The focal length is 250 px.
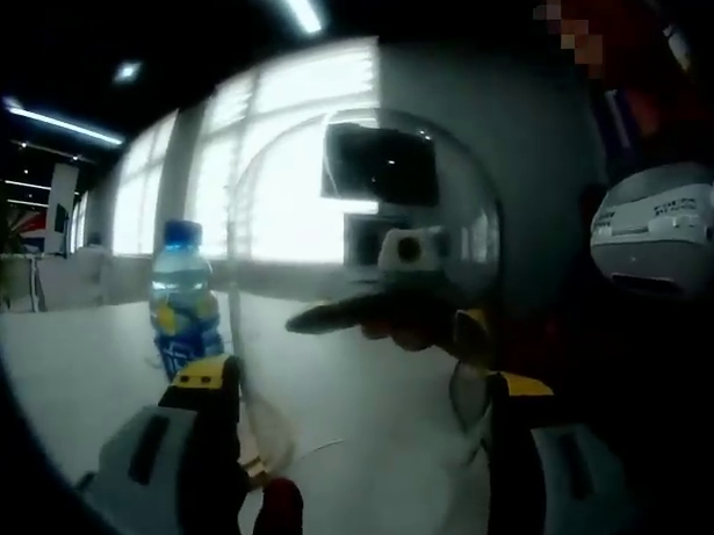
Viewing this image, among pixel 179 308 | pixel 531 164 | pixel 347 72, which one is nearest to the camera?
pixel 179 308

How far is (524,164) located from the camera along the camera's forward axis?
0.989 metres

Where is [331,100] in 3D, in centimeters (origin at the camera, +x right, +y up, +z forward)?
(-19.2, 116.2, 143.4)

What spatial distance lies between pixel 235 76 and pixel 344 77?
52.46 inches

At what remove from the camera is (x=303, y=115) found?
59.12 inches

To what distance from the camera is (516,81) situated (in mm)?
951

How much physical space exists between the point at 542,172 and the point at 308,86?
1699mm

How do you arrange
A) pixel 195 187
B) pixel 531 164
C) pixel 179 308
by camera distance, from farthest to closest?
pixel 195 187 → pixel 531 164 → pixel 179 308

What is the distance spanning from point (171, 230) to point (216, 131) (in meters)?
2.324

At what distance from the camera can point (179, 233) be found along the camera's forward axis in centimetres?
17.0

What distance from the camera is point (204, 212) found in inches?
70.73

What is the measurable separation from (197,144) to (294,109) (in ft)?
3.824

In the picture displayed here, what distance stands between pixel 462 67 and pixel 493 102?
355 millimetres

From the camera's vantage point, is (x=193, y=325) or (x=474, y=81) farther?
(x=474, y=81)

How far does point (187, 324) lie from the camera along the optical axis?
16.2cm

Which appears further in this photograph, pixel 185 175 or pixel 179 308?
pixel 185 175

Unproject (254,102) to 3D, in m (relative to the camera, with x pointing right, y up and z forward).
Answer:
(-0.894, 1.392, 1.633)

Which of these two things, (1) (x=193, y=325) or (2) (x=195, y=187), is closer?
(1) (x=193, y=325)

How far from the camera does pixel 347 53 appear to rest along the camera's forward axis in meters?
1.376

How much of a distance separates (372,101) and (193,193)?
68.57 inches

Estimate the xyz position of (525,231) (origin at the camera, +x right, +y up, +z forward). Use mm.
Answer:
(826, 173, 1003)

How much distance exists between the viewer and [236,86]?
170.6 centimetres

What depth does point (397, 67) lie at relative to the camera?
1266 mm
